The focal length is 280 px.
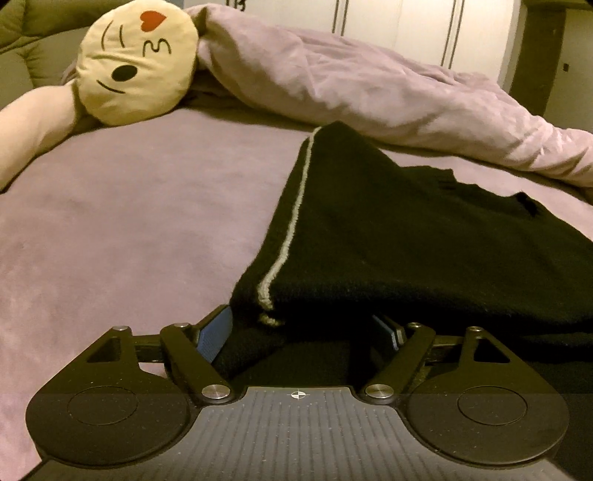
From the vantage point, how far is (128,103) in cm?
38.9

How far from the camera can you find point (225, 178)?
287mm

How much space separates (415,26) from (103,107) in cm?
194.9

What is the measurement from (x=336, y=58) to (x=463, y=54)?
57.24 inches

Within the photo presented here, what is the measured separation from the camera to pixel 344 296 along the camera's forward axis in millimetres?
131

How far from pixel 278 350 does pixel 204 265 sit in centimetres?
8.8

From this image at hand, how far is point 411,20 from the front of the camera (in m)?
1.299

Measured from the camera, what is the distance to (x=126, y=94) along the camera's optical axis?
14.88 inches

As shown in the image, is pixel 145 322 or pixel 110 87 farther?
pixel 110 87

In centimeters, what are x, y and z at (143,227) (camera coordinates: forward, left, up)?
(21.5, 13.4, 1.4)

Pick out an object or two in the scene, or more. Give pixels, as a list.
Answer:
- black garment (389, 237)

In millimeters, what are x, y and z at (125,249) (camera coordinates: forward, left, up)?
(193, 139, -5)

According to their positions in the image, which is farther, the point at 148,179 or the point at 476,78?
the point at 476,78

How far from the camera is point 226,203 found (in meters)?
0.252

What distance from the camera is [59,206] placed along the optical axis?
225 mm

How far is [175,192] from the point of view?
259 mm

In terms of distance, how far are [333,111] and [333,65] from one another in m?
0.125

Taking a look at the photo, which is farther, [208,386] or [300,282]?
[300,282]
